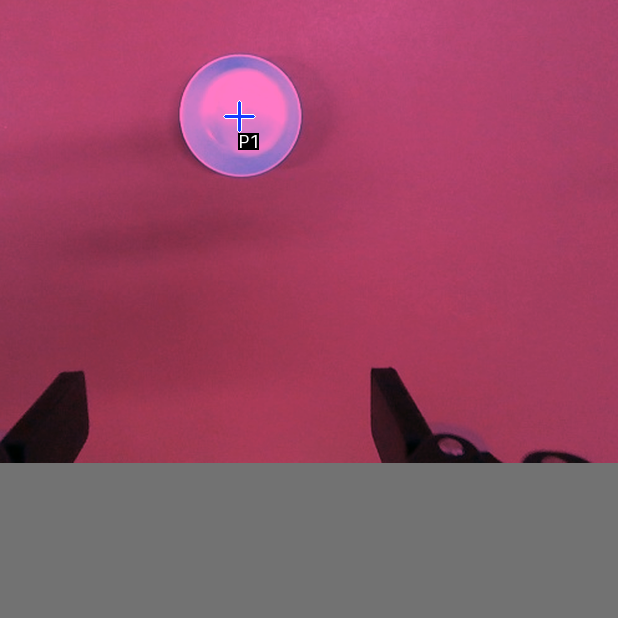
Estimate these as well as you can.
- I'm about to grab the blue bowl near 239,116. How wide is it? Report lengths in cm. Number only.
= 12.4
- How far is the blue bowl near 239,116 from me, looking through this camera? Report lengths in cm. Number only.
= 51.6
